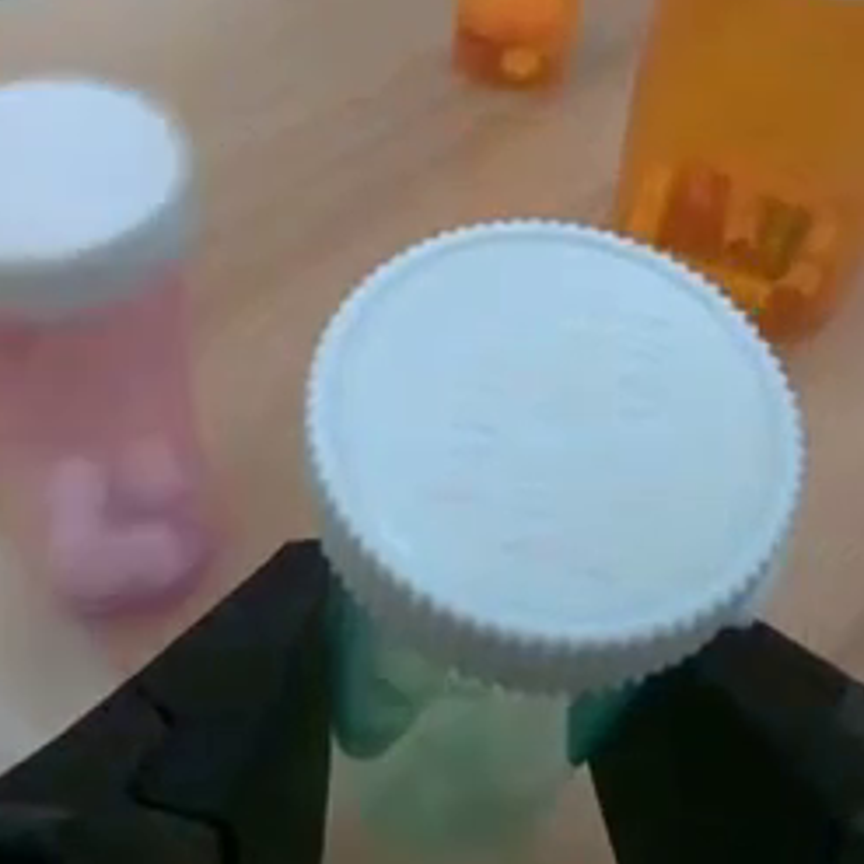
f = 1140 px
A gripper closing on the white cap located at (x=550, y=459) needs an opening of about 3 centimeters.
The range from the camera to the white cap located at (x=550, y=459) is 7 centimeters.
